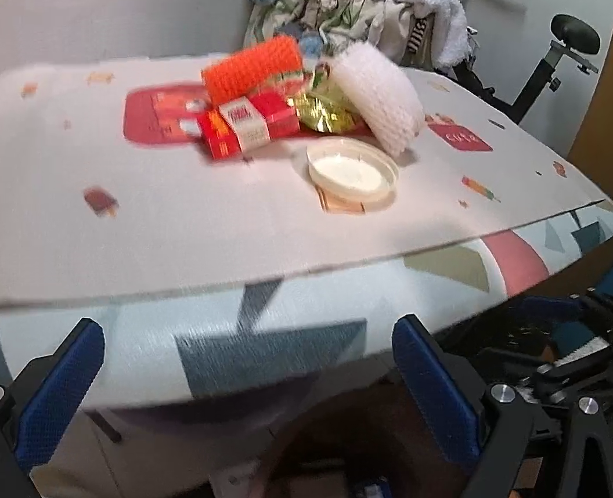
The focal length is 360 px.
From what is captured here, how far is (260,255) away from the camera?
0.246 metres

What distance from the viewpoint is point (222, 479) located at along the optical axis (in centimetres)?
47.2

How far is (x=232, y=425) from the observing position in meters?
0.463

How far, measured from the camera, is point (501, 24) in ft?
3.903

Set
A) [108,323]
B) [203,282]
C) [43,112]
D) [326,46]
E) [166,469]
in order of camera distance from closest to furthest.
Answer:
[108,323], [203,282], [43,112], [166,469], [326,46]

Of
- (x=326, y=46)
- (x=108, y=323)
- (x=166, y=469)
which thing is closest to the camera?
(x=108, y=323)

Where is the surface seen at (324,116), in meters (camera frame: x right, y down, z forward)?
(0.023, -0.146, 0.381)

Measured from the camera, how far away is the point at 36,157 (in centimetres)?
26.8

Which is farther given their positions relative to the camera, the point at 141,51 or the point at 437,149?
the point at 141,51

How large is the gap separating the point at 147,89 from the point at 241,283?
35.2cm

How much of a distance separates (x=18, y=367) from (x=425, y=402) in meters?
0.206

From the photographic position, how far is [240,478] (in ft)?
1.564

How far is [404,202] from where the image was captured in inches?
12.90

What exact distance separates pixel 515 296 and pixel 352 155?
21.9cm

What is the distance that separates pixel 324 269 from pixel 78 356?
0.184 metres

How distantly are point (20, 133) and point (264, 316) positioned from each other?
344mm

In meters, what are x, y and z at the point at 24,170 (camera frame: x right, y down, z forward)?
(-0.261, -0.069, 0.251)

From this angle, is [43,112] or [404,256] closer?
[404,256]

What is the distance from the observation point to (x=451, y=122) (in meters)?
0.520

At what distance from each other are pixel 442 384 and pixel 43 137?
40.9 centimetres

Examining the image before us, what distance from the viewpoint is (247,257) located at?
0.243m

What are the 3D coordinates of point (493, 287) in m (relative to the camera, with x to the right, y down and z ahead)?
(0.165, 0.036, 0.283)

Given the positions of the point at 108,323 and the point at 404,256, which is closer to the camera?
the point at 108,323
